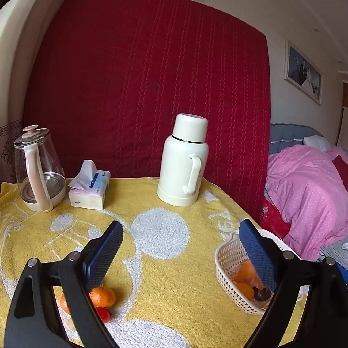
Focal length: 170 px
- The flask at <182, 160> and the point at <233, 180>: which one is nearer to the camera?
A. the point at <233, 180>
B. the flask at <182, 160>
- B
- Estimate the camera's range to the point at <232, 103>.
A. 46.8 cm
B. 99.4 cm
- B
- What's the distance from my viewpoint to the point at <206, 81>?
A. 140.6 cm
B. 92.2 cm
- B
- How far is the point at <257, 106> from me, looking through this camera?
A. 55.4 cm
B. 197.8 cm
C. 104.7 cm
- C
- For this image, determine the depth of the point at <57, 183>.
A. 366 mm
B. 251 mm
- A
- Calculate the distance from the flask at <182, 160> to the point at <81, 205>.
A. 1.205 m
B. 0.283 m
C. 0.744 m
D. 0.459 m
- B
